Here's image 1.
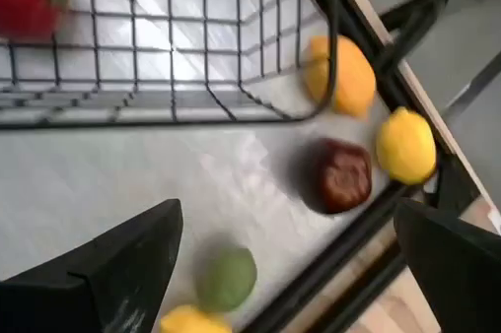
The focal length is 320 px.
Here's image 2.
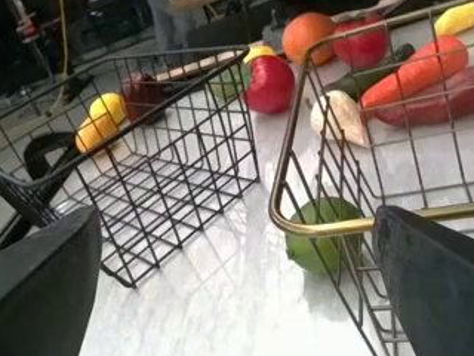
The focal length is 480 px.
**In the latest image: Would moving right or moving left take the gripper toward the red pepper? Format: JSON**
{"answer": "right"}

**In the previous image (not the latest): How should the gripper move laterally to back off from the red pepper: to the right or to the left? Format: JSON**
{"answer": "right"}

